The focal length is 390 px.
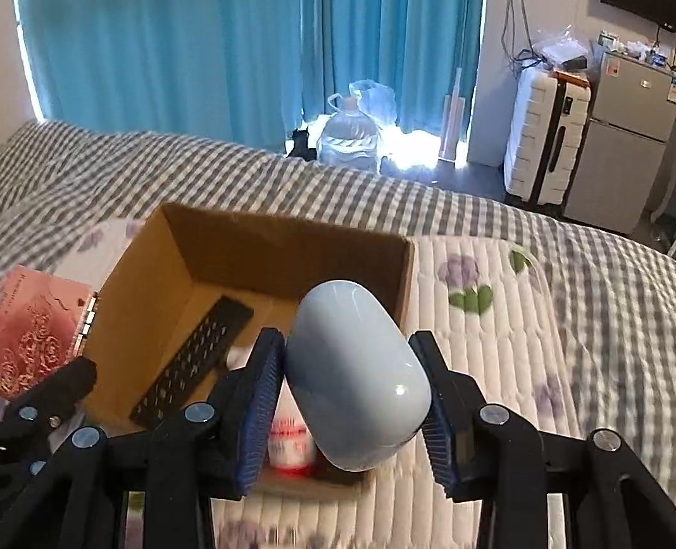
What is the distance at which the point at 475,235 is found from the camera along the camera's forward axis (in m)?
0.408

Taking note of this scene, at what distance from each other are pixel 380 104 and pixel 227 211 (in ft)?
5.334

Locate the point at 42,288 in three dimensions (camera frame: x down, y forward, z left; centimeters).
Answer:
(1.0, 14.6, 13.9)

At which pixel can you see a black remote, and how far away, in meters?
(195, 361), 0.313 meters

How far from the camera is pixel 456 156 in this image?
1941 millimetres

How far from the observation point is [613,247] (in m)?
0.384

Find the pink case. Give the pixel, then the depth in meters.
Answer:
(31, 335), 0.138 meters

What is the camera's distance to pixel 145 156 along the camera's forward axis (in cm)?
52.7

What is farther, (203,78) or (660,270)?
(203,78)

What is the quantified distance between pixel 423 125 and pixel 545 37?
82.9cm

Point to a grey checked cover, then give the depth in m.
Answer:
[632, 307], 0.324 m

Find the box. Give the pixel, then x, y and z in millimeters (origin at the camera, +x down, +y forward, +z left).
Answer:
(138, 282), at (9, 289, 162)

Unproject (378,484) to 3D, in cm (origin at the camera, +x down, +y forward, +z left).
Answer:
(16.0, 26.4, -3.0)

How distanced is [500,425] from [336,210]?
0.389 metres

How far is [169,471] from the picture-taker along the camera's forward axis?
60 mm

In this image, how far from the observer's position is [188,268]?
1.187 ft

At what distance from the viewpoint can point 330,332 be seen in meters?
0.098

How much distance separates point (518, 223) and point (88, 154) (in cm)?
68.4

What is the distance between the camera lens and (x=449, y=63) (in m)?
1.685

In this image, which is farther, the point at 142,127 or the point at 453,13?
the point at 453,13

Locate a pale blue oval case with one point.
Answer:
(357,377)

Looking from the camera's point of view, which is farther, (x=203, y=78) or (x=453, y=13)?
(x=453, y=13)
